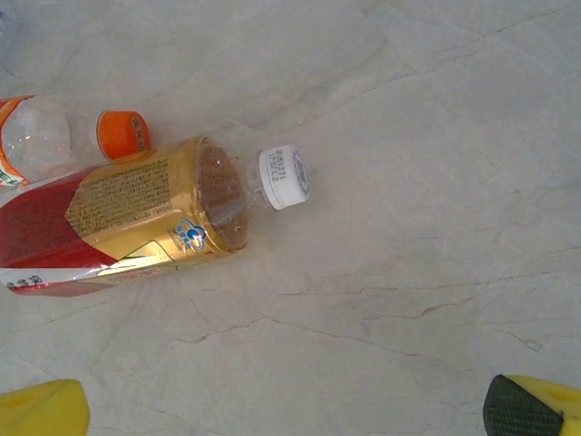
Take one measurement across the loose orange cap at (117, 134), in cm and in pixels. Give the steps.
Actual span ≈ 3.2 cm
Opposite edges: (97, 137), (148, 130)
Apparent span = √((148 − 97)² + (137 − 130)²) = 51 px
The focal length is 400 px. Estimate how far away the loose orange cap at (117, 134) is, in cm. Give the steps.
Depth = focal length × actual span / apparent span = 400 × 3.2 / 51 = 25.1 cm
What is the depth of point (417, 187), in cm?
21.9
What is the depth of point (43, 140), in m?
0.24
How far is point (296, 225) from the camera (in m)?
0.24
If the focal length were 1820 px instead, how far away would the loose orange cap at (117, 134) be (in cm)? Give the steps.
Depth = focal length × actual span / apparent span = 1820 × 3.2 / 51 = 114.2 cm
